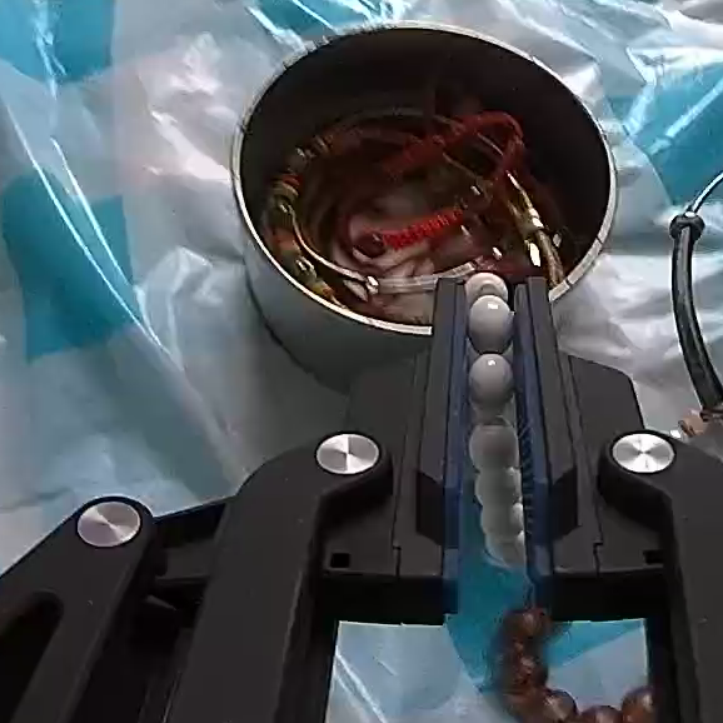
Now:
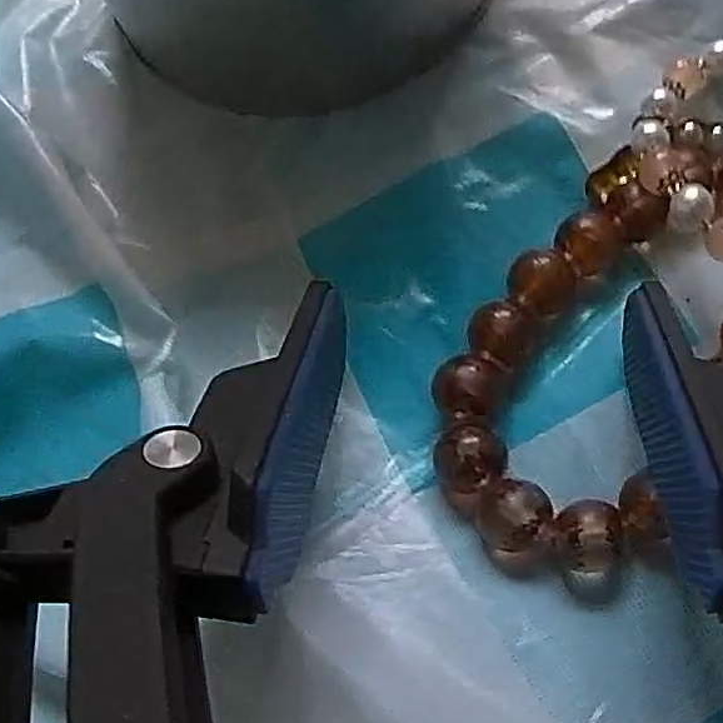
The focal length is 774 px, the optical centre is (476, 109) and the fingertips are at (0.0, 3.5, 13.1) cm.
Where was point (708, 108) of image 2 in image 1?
[709, 444]
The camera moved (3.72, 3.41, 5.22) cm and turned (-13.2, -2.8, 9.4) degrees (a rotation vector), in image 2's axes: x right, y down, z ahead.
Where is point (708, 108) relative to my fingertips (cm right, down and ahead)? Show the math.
In image 1: (709, 444)
Lens distortion: too large to triangulate
Depth by eye: about 15.1 cm
Right of the camera: about 4.7 cm
Down from the camera: about 0.0 cm
From the fingertips = (right, down, depth) - fingertips = (4.7, 0.0, 15.1) - (0.0, 3.5, 13.1) = (4.7, -3.5, 2.0) cm
If I closed now, would that point be between the fingertips? no
